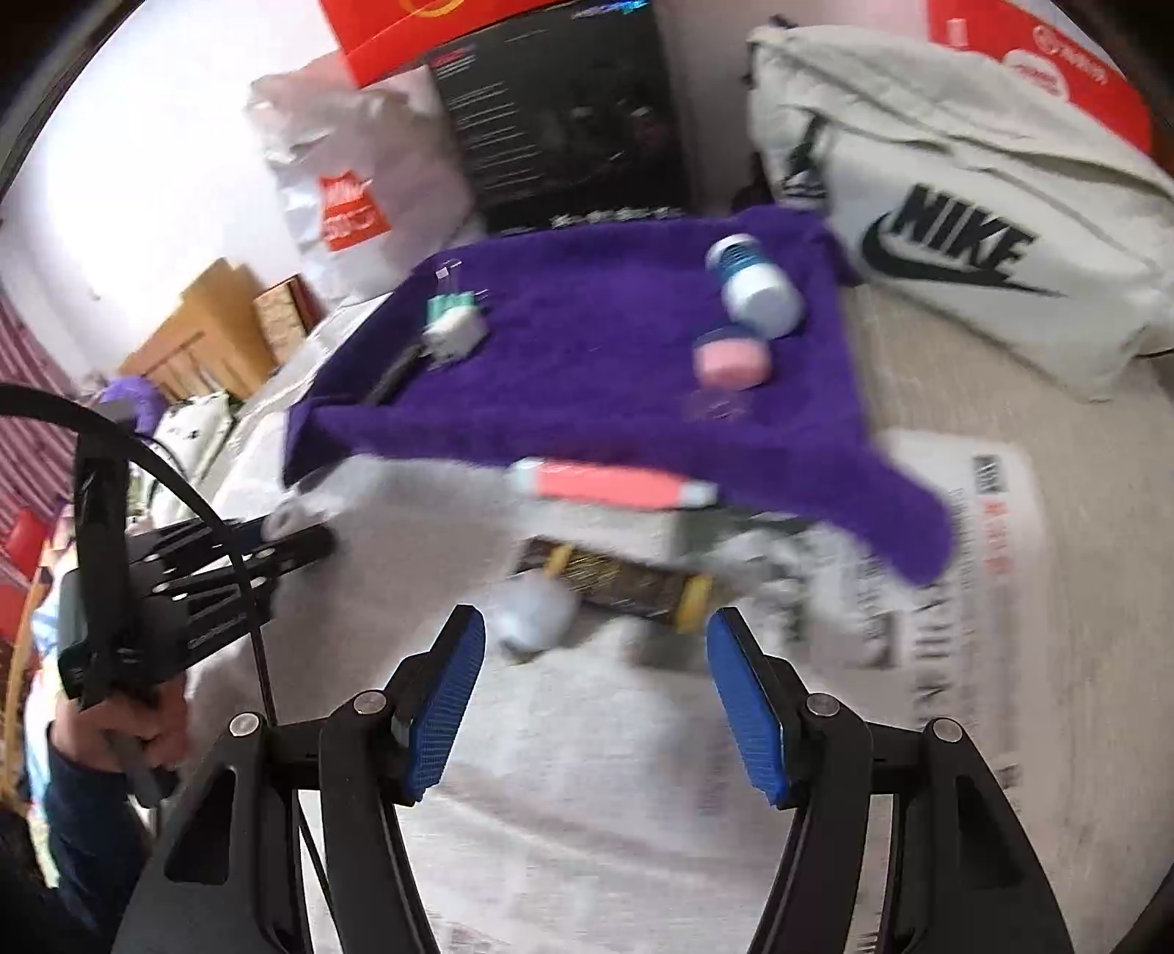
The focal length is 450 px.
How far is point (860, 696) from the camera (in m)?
0.126
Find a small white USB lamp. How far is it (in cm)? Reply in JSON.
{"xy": [531, 613], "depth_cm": 15.4}
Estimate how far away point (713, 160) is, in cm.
35.0
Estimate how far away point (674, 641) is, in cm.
15.7
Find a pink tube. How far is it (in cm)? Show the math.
Location: (610, 485)
Endpoints: (513, 478), (716, 496)
Span in pixels = sqrt((716 - 513)^2 + (496 - 478)^2) = 204 px
Actual span: about 9.0 cm
Depth = focal length * actual span / span in pixels = 450 * 9.0 / 204 = 19.9 cm
